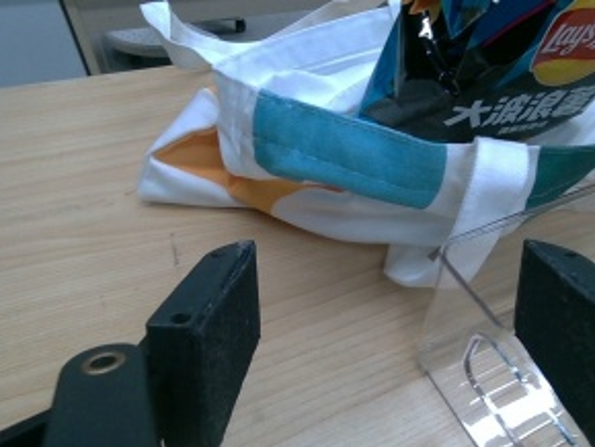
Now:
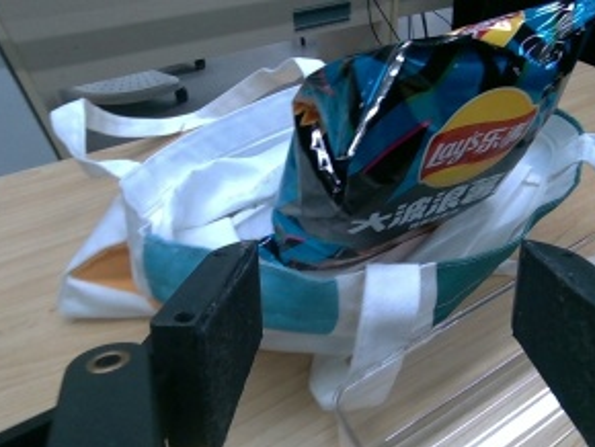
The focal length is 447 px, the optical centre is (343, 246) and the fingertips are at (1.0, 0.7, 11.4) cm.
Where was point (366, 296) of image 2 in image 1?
[477, 161]
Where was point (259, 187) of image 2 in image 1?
[335, 101]
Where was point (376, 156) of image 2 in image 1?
[499, 30]
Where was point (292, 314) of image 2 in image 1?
[394, 181]
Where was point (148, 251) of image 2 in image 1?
[261, 106]
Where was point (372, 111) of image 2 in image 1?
out of view
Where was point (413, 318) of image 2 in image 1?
[518, 190]
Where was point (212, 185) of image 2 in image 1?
[290, 92]
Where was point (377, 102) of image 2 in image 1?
out of view
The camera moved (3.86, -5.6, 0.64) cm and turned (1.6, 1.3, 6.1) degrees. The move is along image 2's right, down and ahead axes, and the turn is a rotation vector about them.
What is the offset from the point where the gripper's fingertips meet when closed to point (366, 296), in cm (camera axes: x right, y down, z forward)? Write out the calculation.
In image 1: (477, 161)
Lens distortion: small
Without the rotation = (477, 161) rotated by (-1.6, -1.3, -6.1) degrees = (456, 161)
Disparity in y = 161 - 296 = -135 px
Pixels from centre = 161 - 246 = -85 px
Depth = (focal length · move down - pixels from centre · move ahead) / disparity = (447 · (-5.6) - (-85) · 0.64) / (-135) = (-2503.2 - (-54.4)) / (-135) = -2448.8 / (-135) = 18.1 cm
Right of the camera = (x - centre x) · depth / focal length = (366 - 343) · 18.1 / 447 = 0.9 cm
Down from the camera = (y - centre y) · depth / focal length = (296 - 246) · 18.1 / 447 = 2.0 cm
From the fingertips = (right, down, depth) - fingertips = (0.9, 2.0, 18.1) - (1.0, 0.7, 11.4) = (-0.1, 1.3, 6.7) cm
If I closed now, would that point be between the fingertips? no
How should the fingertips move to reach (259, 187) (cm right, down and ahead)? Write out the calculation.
In image 1: (335, 101)
Lens distortion: small
Without the rotation = (335, 101) rotated by (-1.6, -1.3, -6.1) degrees = (310, 117)
Disparity in y = 117 - 187 = -70 px
Pixels from centre = 117 - 246 = -129 px
Depth = (focal length · move down - pixels from centre · move ahead) / disparity = (447 · (-5.6) - (-129) · 0.64) / (-70) = (-2503.2 - (-82.56)) / (-70) = -2420.64 / (-70) = 34.6 cm
Right of the camera = (x - centre x) · depth / focal length = (259 - 343) · 34.6 / 447 = -6.5 cm
Down from the camera = (y - centre y) · depth / focal length = (187 - 246) · 34.6 / 447 = -4.6 cm
From the fingertips = (right, down, depth) - fingertips = (-6.5, -4.6, 34.6) - (1.0, 0.7, 11.4) = (-7.5, -5.3, 23.2) cm
If I closed now, would that point be between the fingertips? no
